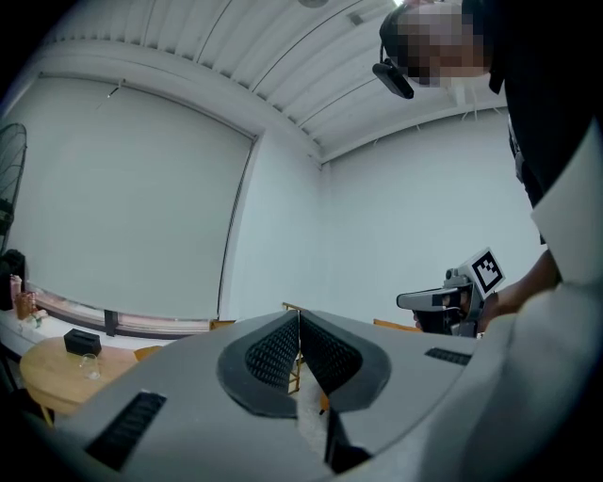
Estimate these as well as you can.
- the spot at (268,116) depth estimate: 1216 millimetres.
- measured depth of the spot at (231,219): 1188 millimetres.
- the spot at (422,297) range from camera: 184 millimetres.
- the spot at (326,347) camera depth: 77 millimetres.
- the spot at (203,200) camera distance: 1014 millimetres.
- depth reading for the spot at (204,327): 1026 millimetres.
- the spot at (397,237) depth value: 1208 millimetres.
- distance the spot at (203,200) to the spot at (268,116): 1122 millimetres.
